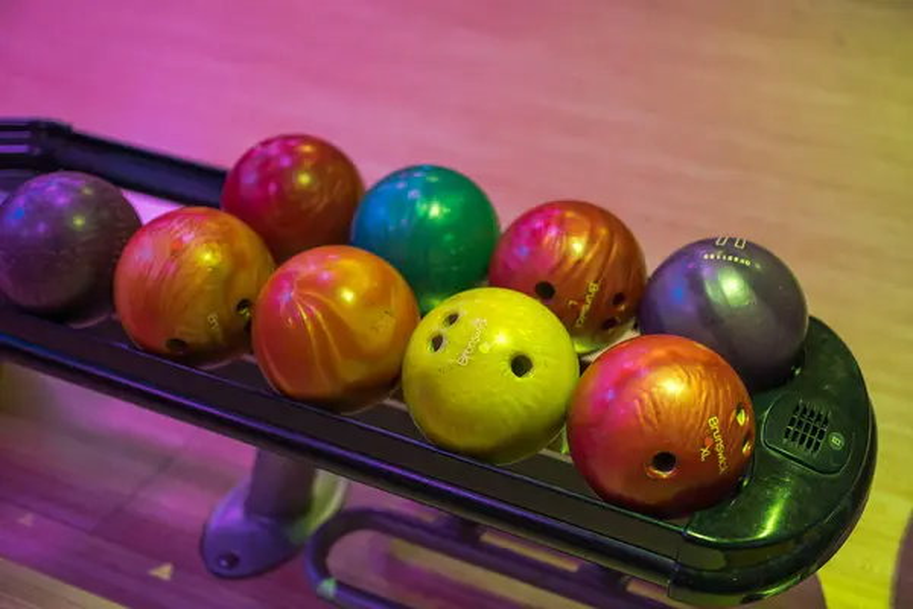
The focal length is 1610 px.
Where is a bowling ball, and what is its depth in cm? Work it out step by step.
Pixel: (661, 427)
Opposite edges: (574, 396), (750, 455)
Apparent size = sqrt((750 - 574)**2 + (455 - 396)**2) = 186 px
Real size ~ 22.5 cm
Distance from the camera = focal length * real size / apparent size = 1610 * 22.5 / 186 = 194.8 cm
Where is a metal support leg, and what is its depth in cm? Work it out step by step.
Pixel: (270, 516)
Opposite edges: (206, 565), (326, 472)
Apparent size = sqrt((326 - 206)**2 + (565 - 472)**2) = 152 px
Real size ~ 23.0 cm
Distance from the camera = focal length * real size / apparent size = 1610 * 23.0 / 152 = 243.6 cm
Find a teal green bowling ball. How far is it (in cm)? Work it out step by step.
Pixel: (429, 230)
Opposite edges: (369, 191), (487, 270)
Apparent size = sqrt((487 - 369)**2 + (270 - 191)**2) = 142 px
Real size ~ 19.7 cm
Distance from the camera = focal length * real size / apparent size = 1610 * 19.7 / 142 = 223.4 cm
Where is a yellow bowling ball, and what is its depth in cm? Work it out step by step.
Pixel: (490, 375)
Opposite edges: (407, 349), (569, 399)
Apparent size = sqrt((569 - 407)**2 + (399 - 349)**2) = 170 px
Real size ~ 21.2 cm
Distance from the camera = focal length * real size / apparent size = 1610 * 21.2 / 170 = 200.8 cm
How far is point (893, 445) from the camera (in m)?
2.621
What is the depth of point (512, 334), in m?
1.992
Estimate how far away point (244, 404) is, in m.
2.080
